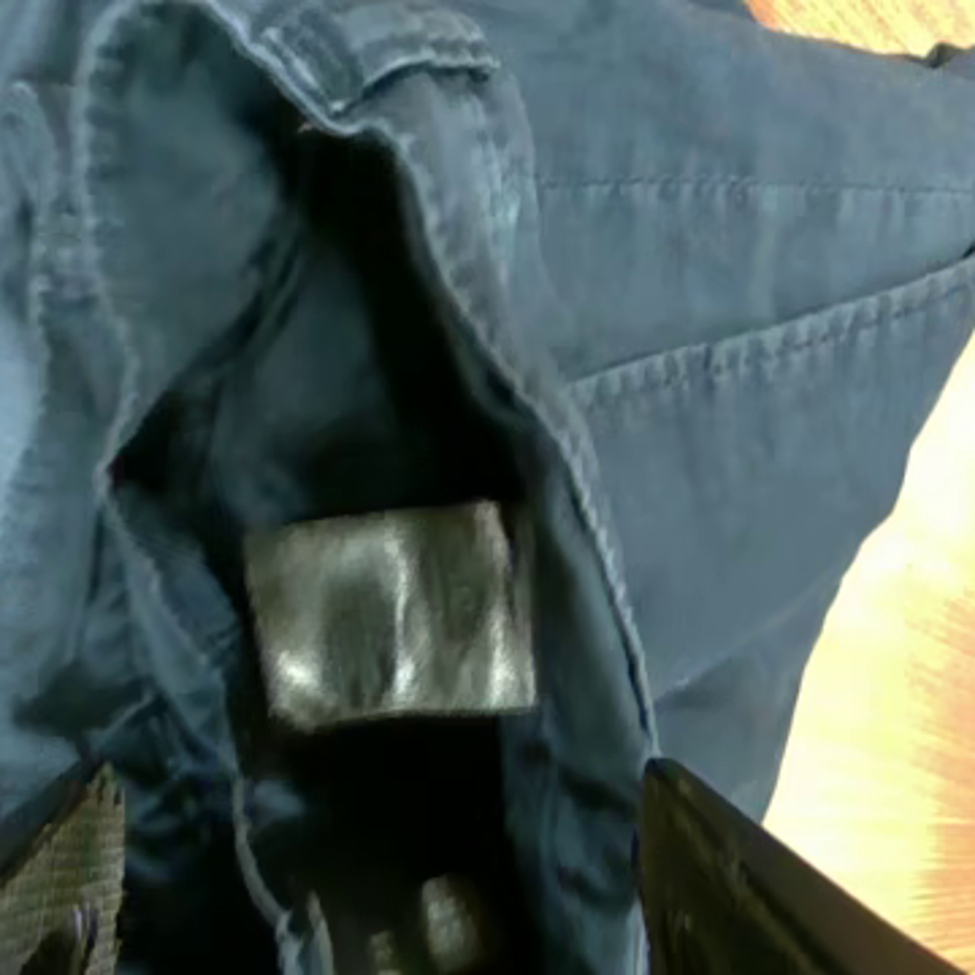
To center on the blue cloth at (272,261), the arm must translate left.
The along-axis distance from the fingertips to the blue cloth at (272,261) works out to 2.4 in.
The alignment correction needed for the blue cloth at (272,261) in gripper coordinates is 0.6 in to the left and 1.8 in up.
